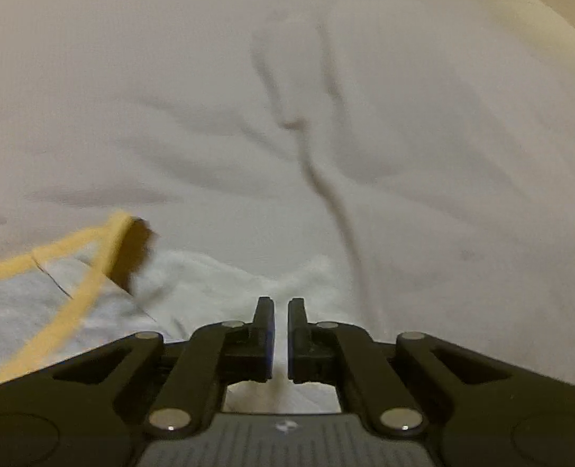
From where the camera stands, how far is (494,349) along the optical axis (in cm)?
21.8

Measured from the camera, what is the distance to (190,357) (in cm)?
8.5

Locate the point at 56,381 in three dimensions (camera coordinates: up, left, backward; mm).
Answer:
(-30, 47, -67)

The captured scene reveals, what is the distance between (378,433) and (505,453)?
0.87 inches

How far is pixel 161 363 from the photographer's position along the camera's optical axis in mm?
87

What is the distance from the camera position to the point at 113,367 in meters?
0.082

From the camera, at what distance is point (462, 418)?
0.059 meters

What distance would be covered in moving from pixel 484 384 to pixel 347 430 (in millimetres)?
29

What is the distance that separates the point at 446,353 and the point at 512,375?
0.018m

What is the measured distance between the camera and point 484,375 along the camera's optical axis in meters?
0.074

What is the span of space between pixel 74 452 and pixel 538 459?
7.3 centimetres

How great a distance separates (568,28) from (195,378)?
104.6cm

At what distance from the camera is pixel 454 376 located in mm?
72

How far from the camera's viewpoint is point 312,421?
6.4cm

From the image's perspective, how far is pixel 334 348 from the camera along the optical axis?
0.324 ft

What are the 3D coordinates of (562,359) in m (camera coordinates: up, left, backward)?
(-0.093, -0.197, -0.223)

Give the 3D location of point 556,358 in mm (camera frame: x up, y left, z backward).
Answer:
(-91, -190, -223)

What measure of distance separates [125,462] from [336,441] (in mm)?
34
